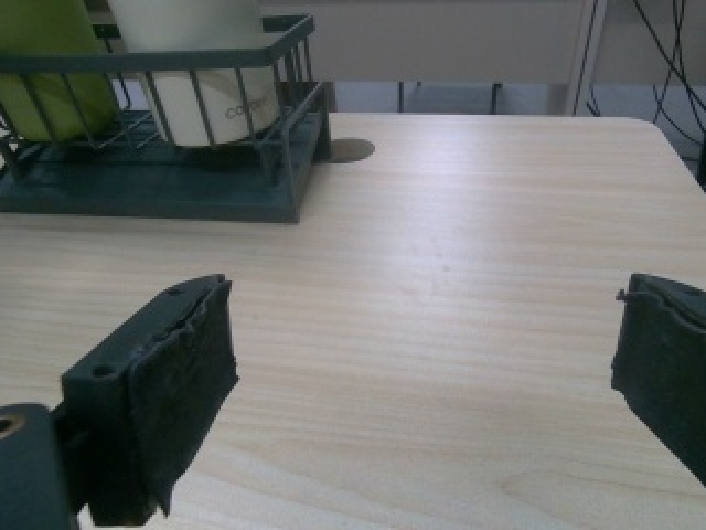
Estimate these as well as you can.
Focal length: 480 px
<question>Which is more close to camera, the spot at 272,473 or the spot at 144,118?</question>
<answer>spot at 272,473</answer>
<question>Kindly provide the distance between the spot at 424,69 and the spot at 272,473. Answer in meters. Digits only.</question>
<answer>1.54</answer>
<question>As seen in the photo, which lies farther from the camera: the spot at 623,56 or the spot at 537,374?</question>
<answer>spot at 623,56</answer>
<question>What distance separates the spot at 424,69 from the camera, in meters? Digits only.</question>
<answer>1.52</answer>
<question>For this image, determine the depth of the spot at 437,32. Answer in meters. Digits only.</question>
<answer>1.44</answer>
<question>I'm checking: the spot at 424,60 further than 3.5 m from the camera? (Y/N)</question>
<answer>N.</answer>
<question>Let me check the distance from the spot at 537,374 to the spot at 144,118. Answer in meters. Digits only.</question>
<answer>0.32</answer>
